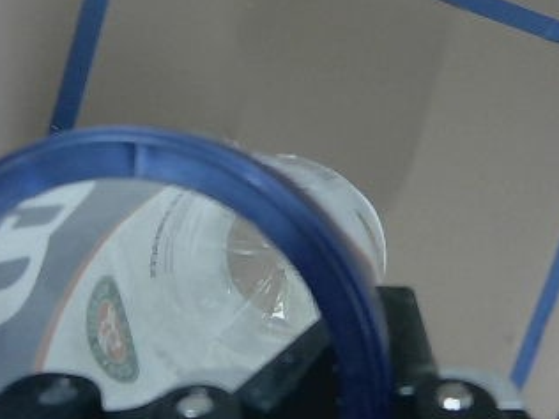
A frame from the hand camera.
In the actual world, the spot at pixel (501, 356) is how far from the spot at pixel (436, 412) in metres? 0.326 m
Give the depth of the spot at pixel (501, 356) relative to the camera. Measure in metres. 0.424 m
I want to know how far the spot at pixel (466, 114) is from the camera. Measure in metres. 0.378 m
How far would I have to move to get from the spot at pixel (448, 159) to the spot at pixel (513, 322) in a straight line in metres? 0.096 m
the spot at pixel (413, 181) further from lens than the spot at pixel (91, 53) yes
